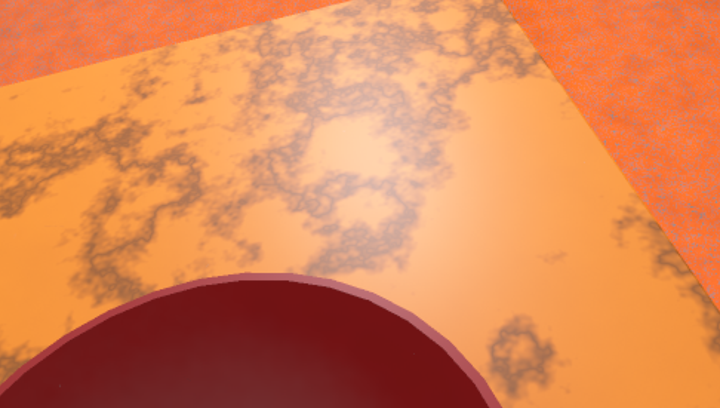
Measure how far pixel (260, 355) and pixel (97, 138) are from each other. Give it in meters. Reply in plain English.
In the real scene, pixel (260, 355) and pixel (97, 138) are separated by 0.206 m, point to point.

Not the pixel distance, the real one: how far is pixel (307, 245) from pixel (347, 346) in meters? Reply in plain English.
Taking depth into account, pixel (307, 245) and pixel (347, 346) are 0.094 m apart.

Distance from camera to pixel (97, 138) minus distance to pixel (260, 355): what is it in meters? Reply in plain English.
Pixel (97, 138) sits deeper in the scene than pixel (260, 355), by 0.153 m.

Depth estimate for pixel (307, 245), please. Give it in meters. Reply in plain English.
From the lens, pixel (307, 245) is about 0.306 m away.

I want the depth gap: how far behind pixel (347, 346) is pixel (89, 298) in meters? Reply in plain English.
Along the optical axis, pixel (89, 298) lies beyond pixel (347, 346) by 0.086 m.

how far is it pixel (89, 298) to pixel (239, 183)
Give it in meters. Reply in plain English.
The distance separating pixel (89, 298) and pixel (239, 183) is roughly 0.087 m.

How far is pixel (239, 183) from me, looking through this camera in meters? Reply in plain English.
From the viewpoint of this photo, pixel (239, 183) is 0.341 m away.

